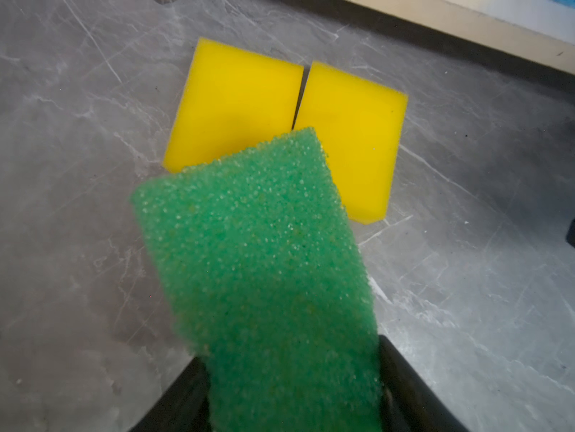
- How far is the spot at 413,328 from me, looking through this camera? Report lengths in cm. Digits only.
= 17.1
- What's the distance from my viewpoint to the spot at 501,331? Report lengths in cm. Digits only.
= 17.6
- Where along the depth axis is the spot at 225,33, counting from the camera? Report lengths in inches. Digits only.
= 7.5
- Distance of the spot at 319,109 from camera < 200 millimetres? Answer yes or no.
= yes
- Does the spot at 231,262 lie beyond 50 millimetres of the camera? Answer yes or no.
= yes
